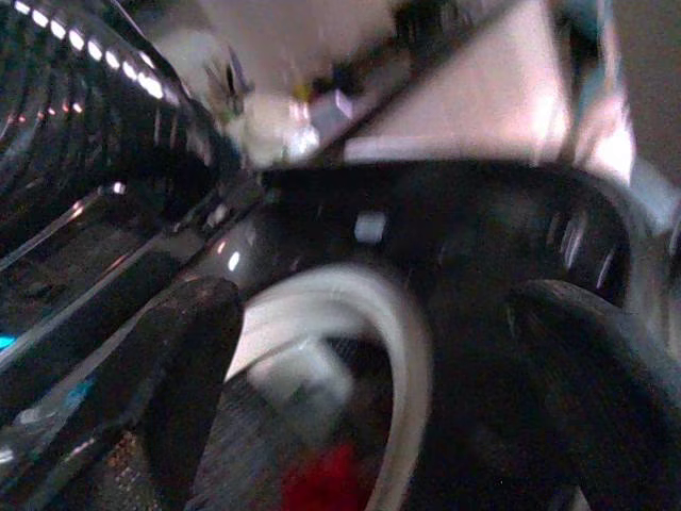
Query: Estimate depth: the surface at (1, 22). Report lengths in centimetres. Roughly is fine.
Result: about 36 centimetres
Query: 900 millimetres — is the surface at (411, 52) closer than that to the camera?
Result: no
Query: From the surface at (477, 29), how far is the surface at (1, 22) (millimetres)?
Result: about 1089 millimetres
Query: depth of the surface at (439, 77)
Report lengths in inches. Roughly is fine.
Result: about 42 inches
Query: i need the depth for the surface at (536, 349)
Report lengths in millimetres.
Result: about 92 millimetres
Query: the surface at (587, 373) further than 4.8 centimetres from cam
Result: yes
